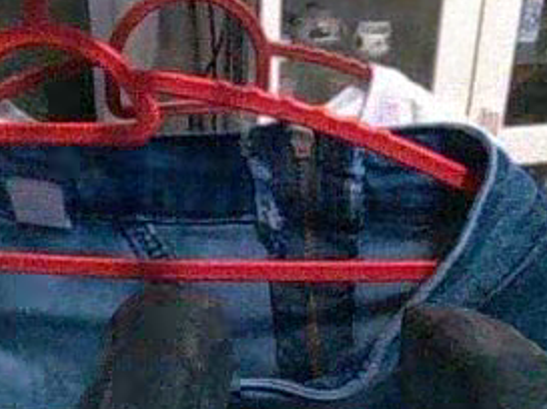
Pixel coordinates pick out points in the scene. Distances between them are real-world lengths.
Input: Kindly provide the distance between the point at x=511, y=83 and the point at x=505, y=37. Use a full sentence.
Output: Measured in 3D, the distance from the point at x=511, y=83 to the point at x=505, y=37 is 82 mm.
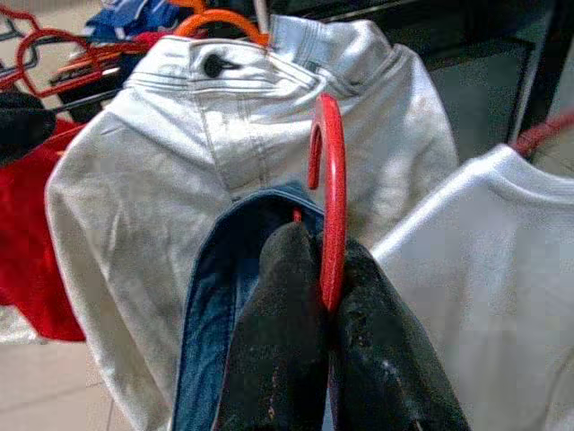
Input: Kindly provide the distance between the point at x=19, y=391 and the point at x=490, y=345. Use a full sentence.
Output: Measured in 3D, the distance from the point at x=19, y=391 to the point at x=490, y=345 is 1103 mm.
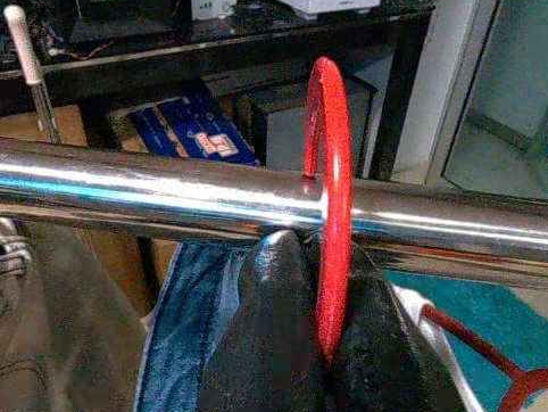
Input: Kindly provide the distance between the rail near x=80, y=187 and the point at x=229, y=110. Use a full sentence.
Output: Measured in 3D, the distance from the rail near x=80, y=187 to the point at x=229, y=110 is 1090 mm.
